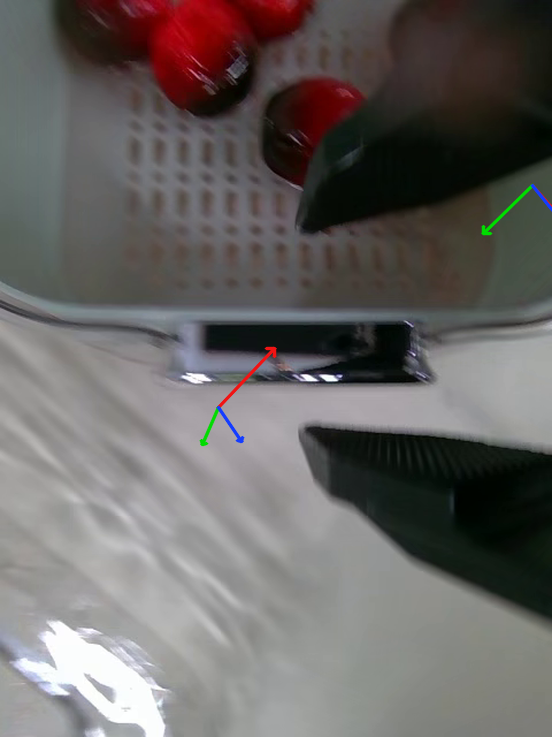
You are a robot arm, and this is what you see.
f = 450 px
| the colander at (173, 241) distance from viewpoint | 151 millimeters |
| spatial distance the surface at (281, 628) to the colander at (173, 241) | 133 millimeters |
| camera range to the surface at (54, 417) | 148 millimeters |
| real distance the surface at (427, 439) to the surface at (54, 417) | 118 millimeters |
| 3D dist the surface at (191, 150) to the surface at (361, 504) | 133 millimeters |
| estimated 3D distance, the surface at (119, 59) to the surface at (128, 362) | 101 millimeters |
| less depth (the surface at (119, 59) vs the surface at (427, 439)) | The surface at (427, 439) |
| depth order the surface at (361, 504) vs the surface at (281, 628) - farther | The surface at (281, 628) |
